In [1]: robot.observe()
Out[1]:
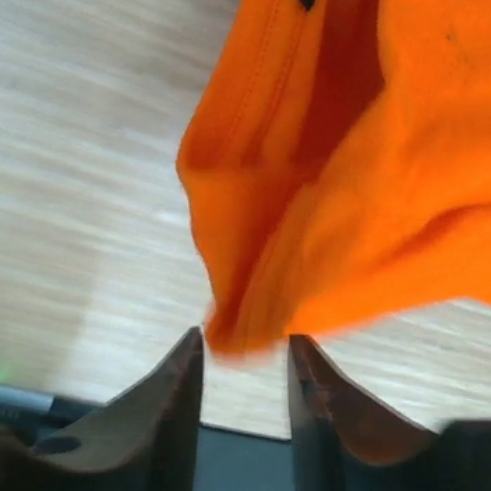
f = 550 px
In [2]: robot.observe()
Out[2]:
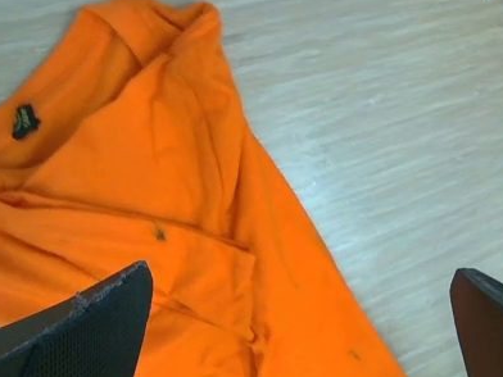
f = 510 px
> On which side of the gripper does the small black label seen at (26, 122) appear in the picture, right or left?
left
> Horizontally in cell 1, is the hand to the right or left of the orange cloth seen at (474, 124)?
left
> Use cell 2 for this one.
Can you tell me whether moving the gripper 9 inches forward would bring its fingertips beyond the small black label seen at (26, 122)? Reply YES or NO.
YES
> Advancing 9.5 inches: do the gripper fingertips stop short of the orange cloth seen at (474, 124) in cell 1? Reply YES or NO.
NO
